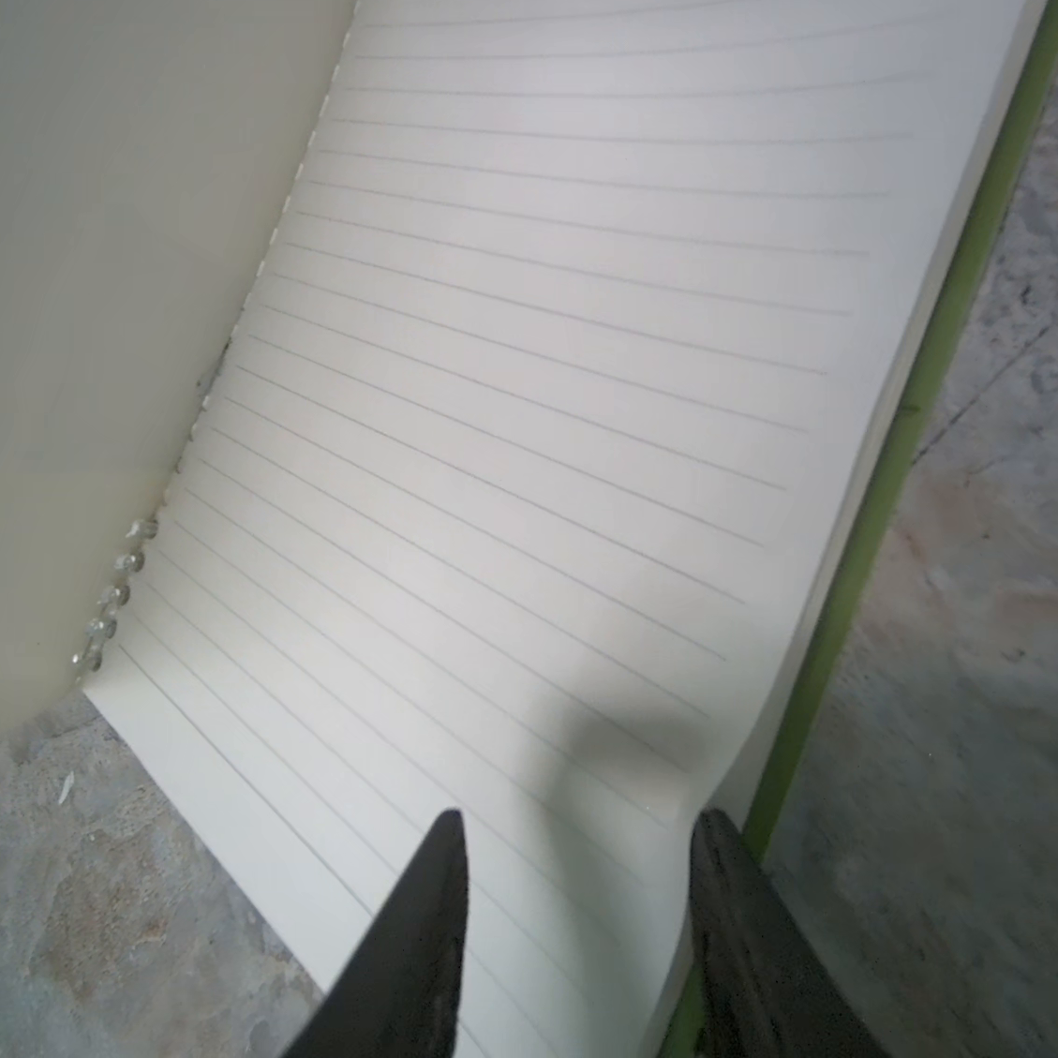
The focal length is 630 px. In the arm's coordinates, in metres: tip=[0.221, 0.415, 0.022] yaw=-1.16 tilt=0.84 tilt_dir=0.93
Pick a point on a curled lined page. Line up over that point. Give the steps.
Curled lined page: pixel (513, 498)
Going straight down, the gripper lands at: (619, 826)
Error right in the image ≈ -0.020 m
Error up in the image ≈ 0.054 m
Image right, in the arm's axes = (cos(yaw), sin(yaw)) = (cos(-1.16), sin(-1.16)) = (0.399, -0.917)
Image up, in the arm's axes = (-sin(yaw), cos(yaw)) = (0.917, 0.399)
Move = error right × image right + error up × image up = -0.020 × (0.399, -0.917) + 0.054 × (0.917, 0.399) = (0.042, 0.040) m
Goal = tip + move = (0.221, 0.415) + (0.042, 0.040) = (0.263, 0.455) m
Distance to move = √(0.042² + 0.040²) = 0.058 m
Lined up to begin with (within 0.02 m)? 0.058 ≥ 0.02, so no
